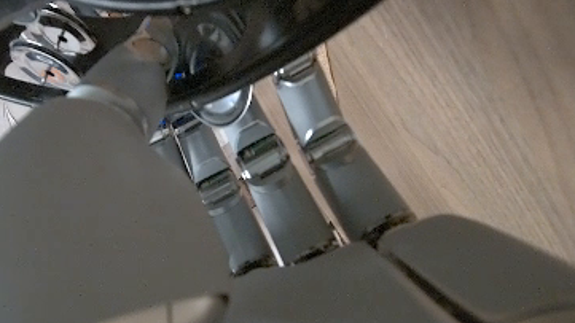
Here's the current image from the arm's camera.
camera to the spot at pixel (559,201) distance pls -> 0.202 m
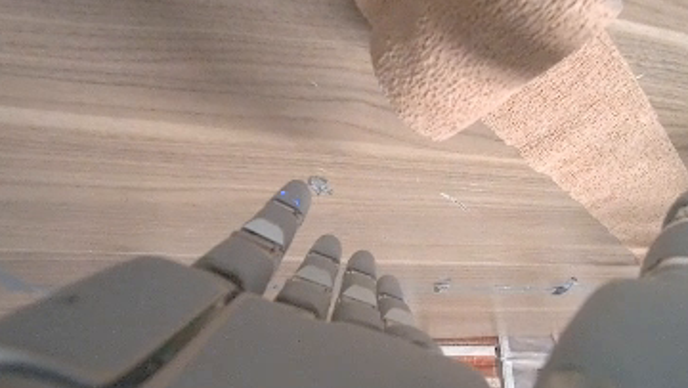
camera to the spot at pixel (461,354) distance pls -> 0.721 m
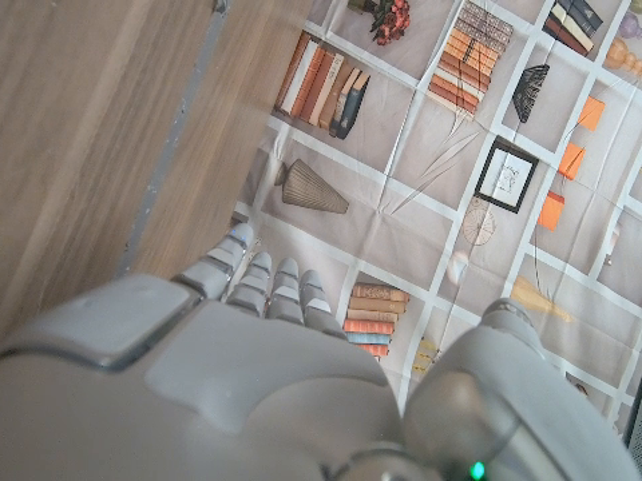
camera to the spot at pixel (432,273) distance pls -> 0.549 m
